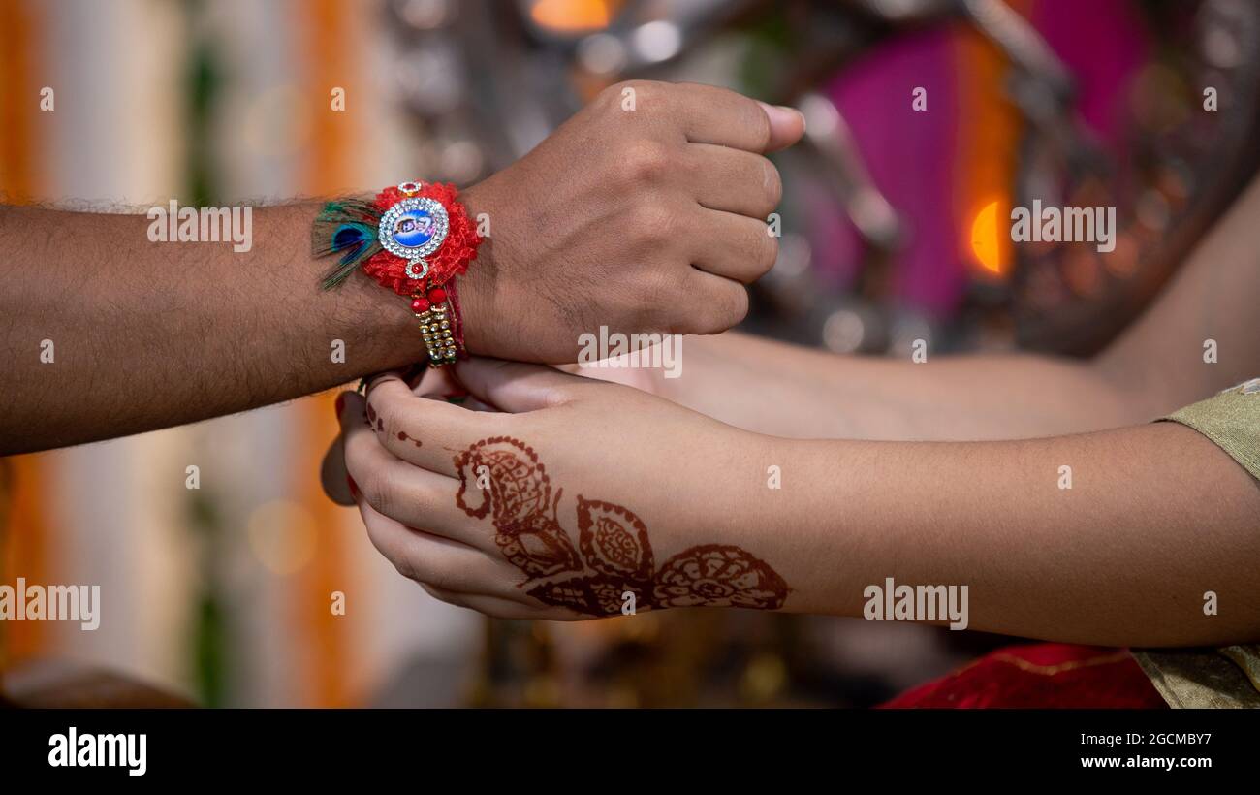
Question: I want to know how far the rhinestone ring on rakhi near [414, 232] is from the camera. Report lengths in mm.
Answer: 438 mm.

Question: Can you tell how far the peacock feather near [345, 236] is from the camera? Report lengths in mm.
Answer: 445 mm.

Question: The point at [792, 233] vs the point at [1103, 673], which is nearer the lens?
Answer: The point at [1103, 673].

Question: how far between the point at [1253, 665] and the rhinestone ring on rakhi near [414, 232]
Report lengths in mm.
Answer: 279 mm.

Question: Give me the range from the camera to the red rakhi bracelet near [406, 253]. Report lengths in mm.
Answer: 439 mm.

